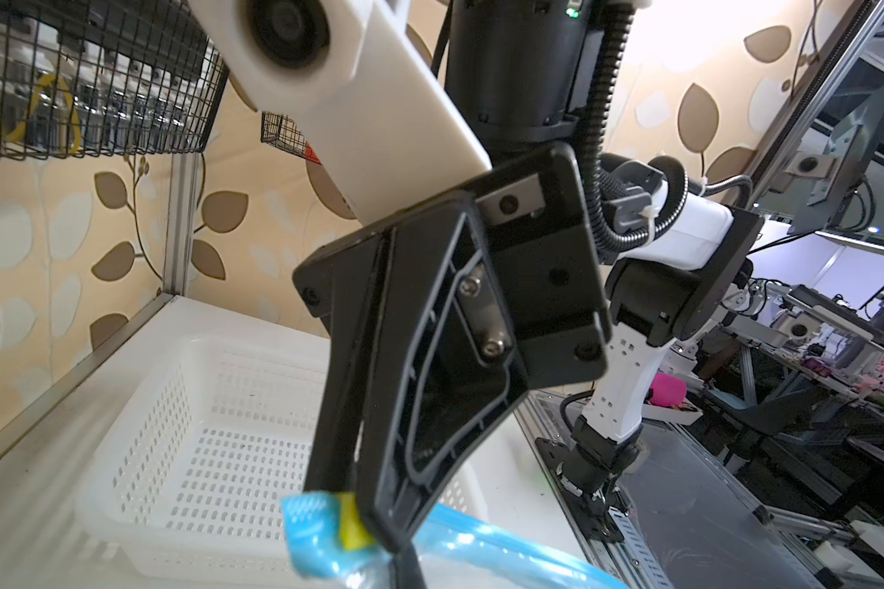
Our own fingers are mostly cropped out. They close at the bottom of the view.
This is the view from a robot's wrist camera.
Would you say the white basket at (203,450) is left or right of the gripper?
Left.
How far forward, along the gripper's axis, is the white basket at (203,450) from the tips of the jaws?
29.9 centimetres.
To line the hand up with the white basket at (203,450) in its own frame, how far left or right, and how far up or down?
Left: 21.8 centimetres; down: 22.5 centimetres.
